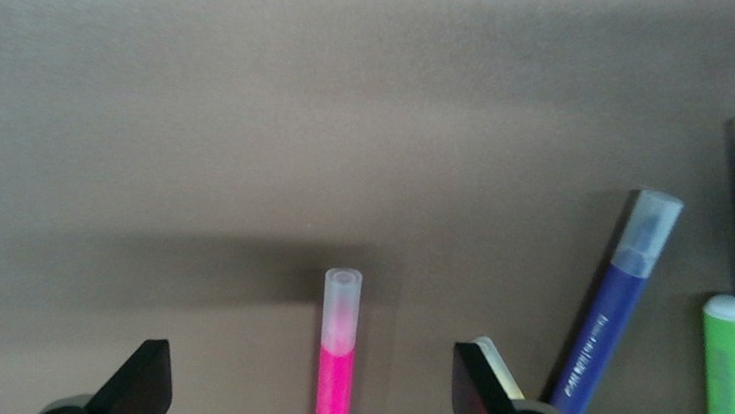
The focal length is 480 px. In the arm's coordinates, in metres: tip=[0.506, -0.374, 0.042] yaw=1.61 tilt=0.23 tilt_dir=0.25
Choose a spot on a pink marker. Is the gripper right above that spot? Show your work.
Pink marker: at (342, 281)
Spot straight below the gripper: (313, 297)
Gap right in the picture ≈ 0.012 m
Gap up in the picture ≈ 0.009 m
Picture right, in the arm's axes = (cos(yaw), sin(yaw)) = (cos(1.61), sin(1.61)) = (-0.039, 0.999)
Picture up, in the arm's axes = (-sin(yaw), cos(yaw)) = (-0.999, -0.039)
Move = gap right × picture right + gap up × picture up = 0.012 × (-0.039, 0.999) + 0.009 × (-0.999, -0.039) = (-0.009, 0.012) m
Target = tip + move = (0.506, -0.374) + (-0.009, 0.012) = (0.497, -0.362) m
Distance to move = √((-0.009)² + 0.012²) = 0.015 m
Lined up (within 0.02 m)? 0.015 < 0.02, so yes
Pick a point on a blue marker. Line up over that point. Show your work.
Blue marker: at (656, 210)
Spot straight below the gripper: (313, 297)
Gap right in the picture ≈ 0.145 m
Gap up in the picture ≈ 0.038 m
Picture right, in the arm's axes = (cos(yaw), sin(yaw)) = (cos(1.61), sin(1.61)) = (-0.039, 0.999)
Picture up, in the arm's axes = (-sin(yaw), cos(yaw)) = (-0.999, -0.039)
Move = gap right × picture right + gap up × picture up = 0.145 × (-0.039, 0.999) + 0.038 × (-0.999, -0.039) = (-0.044, 0.143) m
Target = tip + move = (0.506, -0.374) + (-0.044, 0.143) = (0.462, -0.231) m
Distance to move = √((-0.044)² + 0.143²) = 0.150 m
Lined up already (within 0.02 m)? 0.150 ≥ 0.02, so no
